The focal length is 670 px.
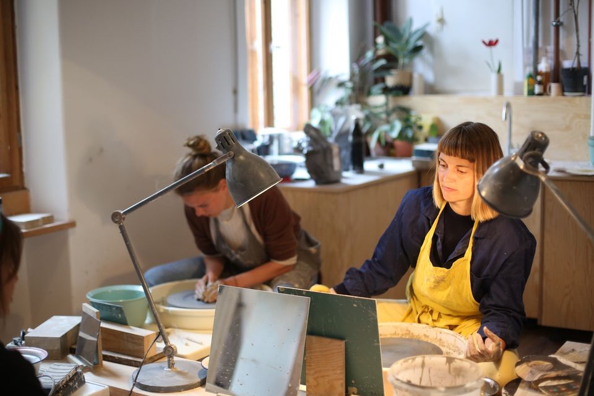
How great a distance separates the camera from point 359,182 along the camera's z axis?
3.49 metres

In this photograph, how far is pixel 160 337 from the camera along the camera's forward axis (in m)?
2.07

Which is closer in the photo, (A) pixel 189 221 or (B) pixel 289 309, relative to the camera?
(B) pixel 289 309

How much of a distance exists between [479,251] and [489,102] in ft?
9.14

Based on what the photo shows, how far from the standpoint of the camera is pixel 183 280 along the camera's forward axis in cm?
271

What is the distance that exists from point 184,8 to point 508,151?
6.65 ft

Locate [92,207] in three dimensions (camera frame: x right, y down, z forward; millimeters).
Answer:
(-902, 42, 2963)

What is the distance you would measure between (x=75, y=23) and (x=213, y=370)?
1.78 metres

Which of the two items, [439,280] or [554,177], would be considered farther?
[554,177]

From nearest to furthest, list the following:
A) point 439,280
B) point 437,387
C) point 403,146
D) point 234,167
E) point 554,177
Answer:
1. point 437,387
2. point 234,167
3. point 439,280
4. point 554,177
5. point 403,146

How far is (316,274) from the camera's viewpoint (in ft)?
9.37

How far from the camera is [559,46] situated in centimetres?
429

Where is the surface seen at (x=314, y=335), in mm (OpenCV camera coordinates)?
(42, 327, 1602)

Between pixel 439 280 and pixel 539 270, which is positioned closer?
pixel 439 280

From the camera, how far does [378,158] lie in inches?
185

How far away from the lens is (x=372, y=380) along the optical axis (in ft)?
5.11

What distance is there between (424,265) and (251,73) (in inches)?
107

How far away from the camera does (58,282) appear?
2883 millimetres

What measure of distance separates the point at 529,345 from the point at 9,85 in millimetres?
2688

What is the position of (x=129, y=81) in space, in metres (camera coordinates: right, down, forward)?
(-0.77, -0.54, 3.10)

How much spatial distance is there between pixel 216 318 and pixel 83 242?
1474 mm

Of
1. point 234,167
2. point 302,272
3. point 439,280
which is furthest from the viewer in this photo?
point 302,272

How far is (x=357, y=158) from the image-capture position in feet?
12.7
